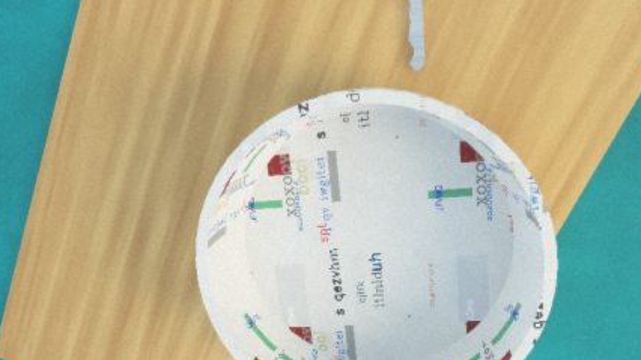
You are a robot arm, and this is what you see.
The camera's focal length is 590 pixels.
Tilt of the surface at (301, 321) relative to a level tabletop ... 0 deg
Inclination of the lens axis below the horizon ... 74 deg
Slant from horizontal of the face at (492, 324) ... 70 deg
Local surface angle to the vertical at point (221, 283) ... 5 deg
